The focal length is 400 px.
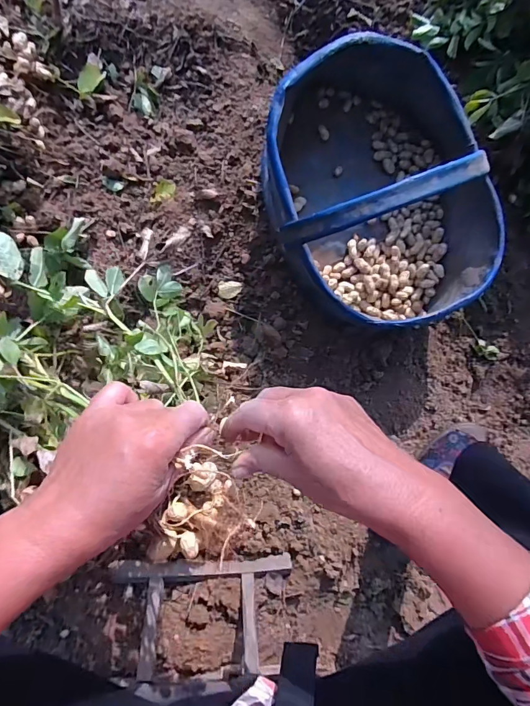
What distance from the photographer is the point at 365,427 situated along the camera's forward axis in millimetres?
260

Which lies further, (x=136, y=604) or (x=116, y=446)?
(x=136, y=604)

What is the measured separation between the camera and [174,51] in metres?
0.655

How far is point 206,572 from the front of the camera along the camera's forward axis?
65.1cm

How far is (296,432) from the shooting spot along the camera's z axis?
24.7 centimetres

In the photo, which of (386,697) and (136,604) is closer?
(386,697)

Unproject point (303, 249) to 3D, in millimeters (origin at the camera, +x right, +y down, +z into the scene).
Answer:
(49, -132, 518)

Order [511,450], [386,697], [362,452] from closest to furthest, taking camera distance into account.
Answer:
1. [362,452]
2. [386,697]
3. [511,450]

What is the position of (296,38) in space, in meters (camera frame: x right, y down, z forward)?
(0.055, -0.553, 0.711)

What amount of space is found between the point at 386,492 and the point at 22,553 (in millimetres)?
206

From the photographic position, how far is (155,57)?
2.154 feet

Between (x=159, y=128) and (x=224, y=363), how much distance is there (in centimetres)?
44.5

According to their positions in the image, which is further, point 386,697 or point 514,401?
point 514,401

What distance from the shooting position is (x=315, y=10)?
0.692 metres

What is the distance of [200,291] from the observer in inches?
25.46

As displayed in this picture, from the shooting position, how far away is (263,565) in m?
0.658

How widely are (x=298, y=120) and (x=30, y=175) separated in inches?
15.75

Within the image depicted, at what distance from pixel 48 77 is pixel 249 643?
882 mm

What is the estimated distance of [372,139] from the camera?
2.038 ft

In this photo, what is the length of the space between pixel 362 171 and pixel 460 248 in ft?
0.624

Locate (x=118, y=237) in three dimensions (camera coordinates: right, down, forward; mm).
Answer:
(-219, -172, 602)

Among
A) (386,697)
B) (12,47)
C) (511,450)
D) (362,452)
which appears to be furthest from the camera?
(511,450)
